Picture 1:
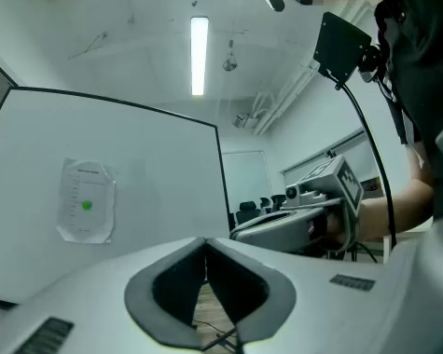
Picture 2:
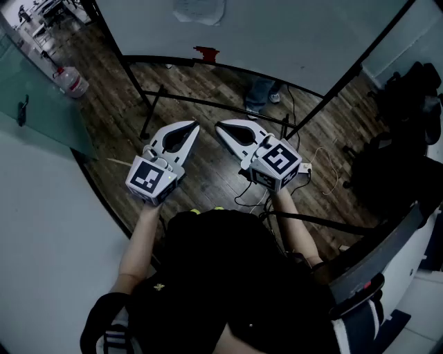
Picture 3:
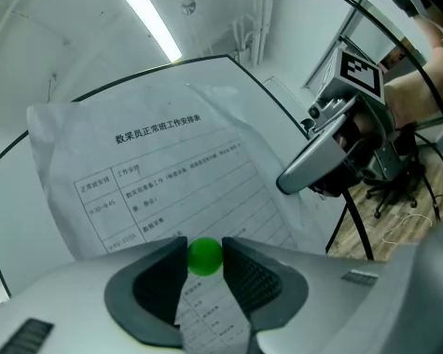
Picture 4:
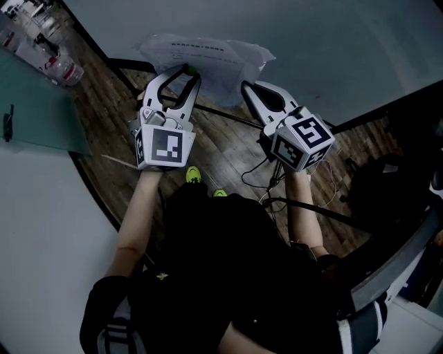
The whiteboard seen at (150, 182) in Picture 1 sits 52 cm from the camera.
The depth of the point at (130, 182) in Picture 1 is 46 cm.
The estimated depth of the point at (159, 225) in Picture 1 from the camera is 50 cm.
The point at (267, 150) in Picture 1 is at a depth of 347 cm.
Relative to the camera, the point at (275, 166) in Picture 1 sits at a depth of 336 cm.
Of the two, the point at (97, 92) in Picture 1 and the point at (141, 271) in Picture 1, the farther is the point at (97, 92) in Picture 1.
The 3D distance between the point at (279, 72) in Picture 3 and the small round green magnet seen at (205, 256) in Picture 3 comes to 362 cm.
